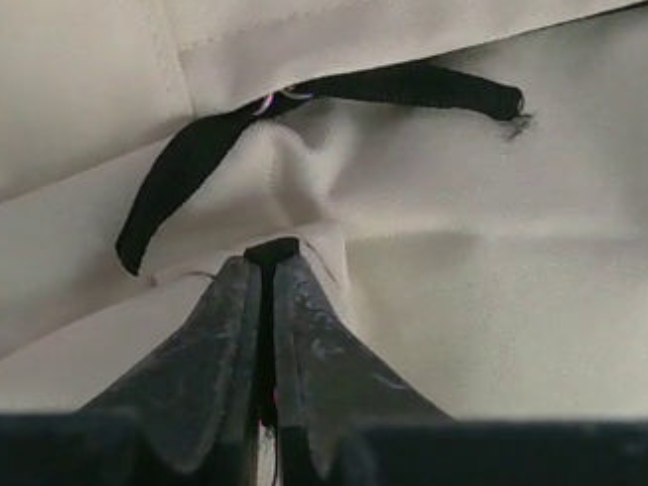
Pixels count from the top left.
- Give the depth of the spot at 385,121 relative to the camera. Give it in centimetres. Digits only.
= 20.3
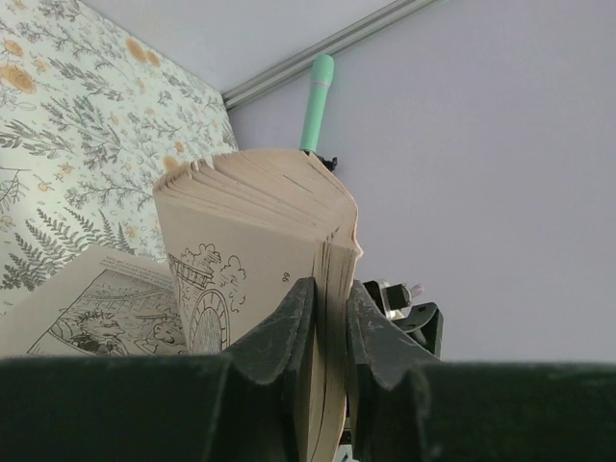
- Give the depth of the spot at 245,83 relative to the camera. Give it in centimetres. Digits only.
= 90.5
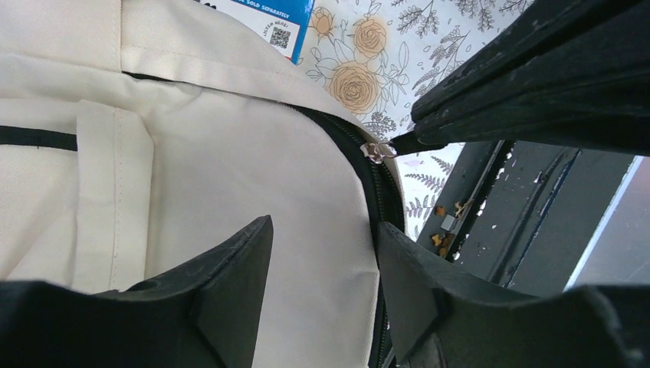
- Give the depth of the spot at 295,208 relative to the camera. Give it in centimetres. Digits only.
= 17.0
